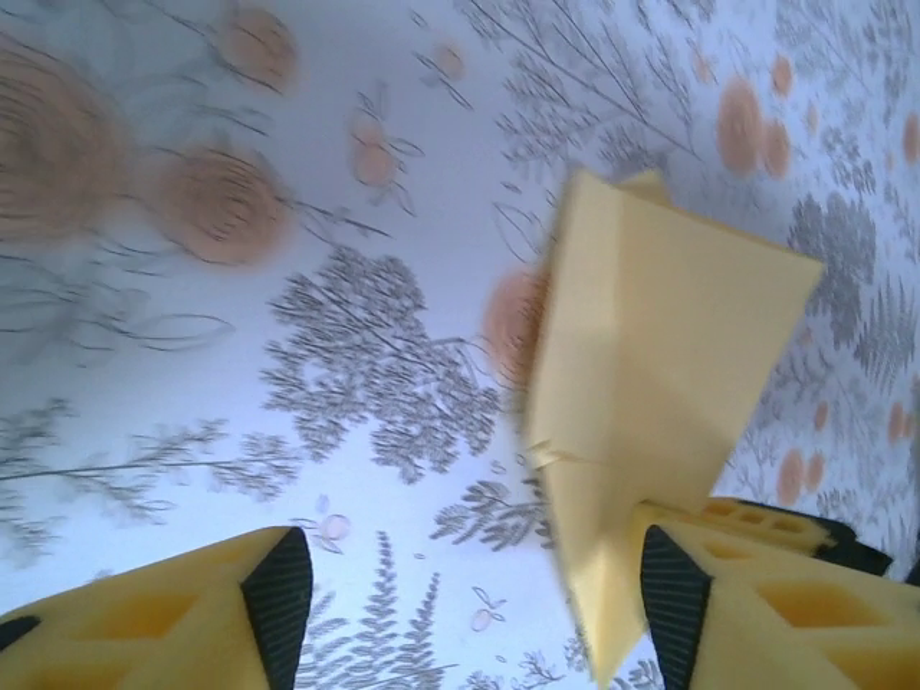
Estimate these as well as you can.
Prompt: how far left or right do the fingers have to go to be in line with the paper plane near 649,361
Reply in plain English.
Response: The lateral move that lines the hand up with the paper plane near 649,361 is 66 mm to the right.

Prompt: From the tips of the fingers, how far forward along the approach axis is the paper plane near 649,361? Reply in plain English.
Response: Projected onto the approach axis, the distance from the fingertips to the paper plane near 649,361 comes to 116 mm.

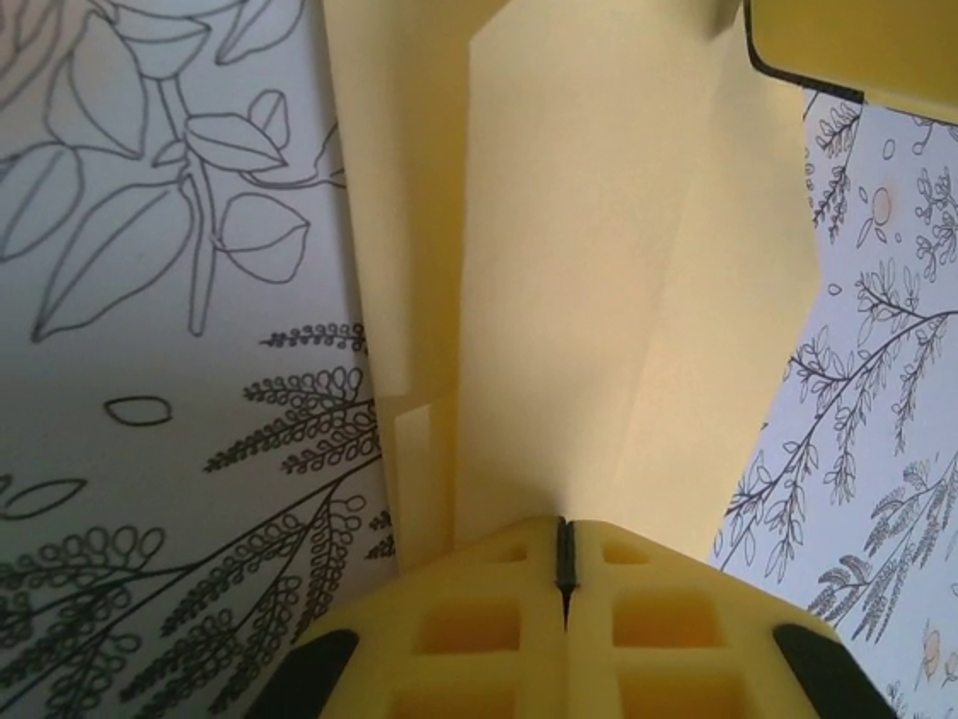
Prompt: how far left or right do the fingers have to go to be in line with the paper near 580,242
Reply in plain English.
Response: The lateral move that lines the hand up with the paper near 580,242 is 2 mm to the right.

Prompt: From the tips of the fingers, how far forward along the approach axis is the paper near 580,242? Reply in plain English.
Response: Projected onto the approach axis, the distance from the fingertips to the paper near 580,242 comes to 18 mm.

